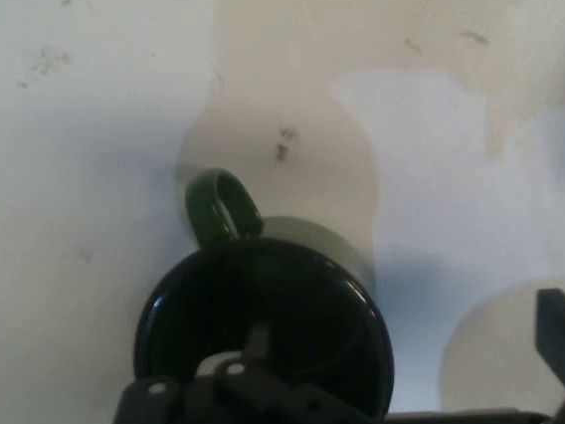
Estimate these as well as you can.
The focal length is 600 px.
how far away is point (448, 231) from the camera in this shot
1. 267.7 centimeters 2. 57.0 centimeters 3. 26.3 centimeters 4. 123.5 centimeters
3
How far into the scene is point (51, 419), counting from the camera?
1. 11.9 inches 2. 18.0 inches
1
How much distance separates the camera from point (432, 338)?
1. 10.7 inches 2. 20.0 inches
1
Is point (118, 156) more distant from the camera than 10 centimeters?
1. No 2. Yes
2
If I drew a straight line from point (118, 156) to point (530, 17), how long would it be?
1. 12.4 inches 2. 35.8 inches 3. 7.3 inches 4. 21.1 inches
3
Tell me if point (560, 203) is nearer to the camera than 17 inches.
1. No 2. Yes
2
